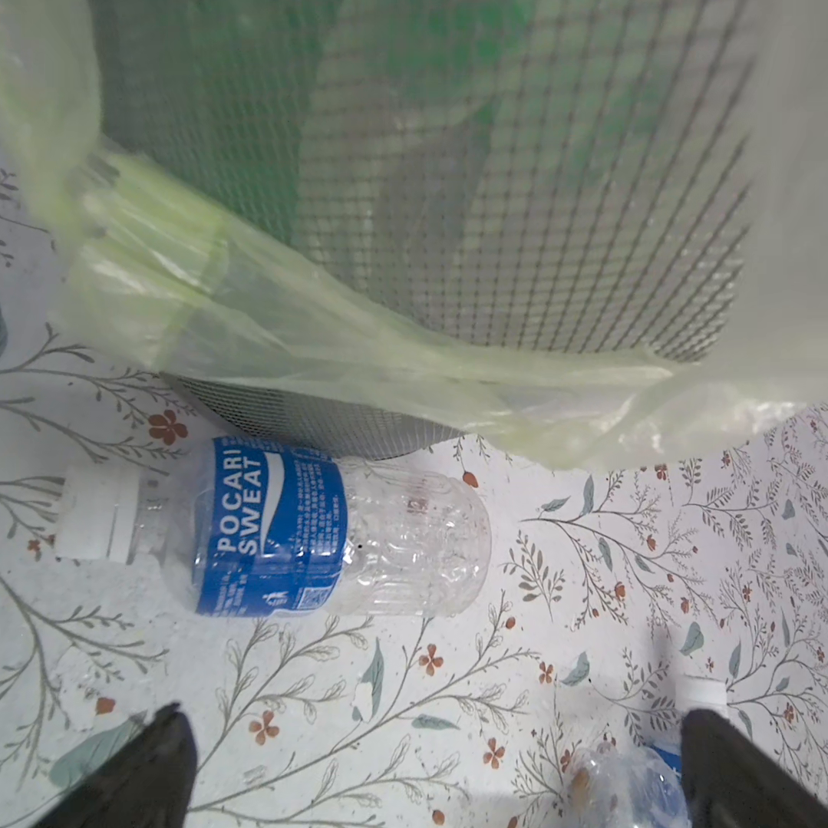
Prompt: What's the remaining forward stroke to the Pocari Sweat bottle at (699,691)? Use inches. Roughly is fine. Spell it out.
Response: six inches

Prompt: In which direction and by how much should the end effector translate sideways to align with the Pocari Sweat bottle at (699,691)? Use inches. Roughly is fine. Spell it out.
Response: right six inches

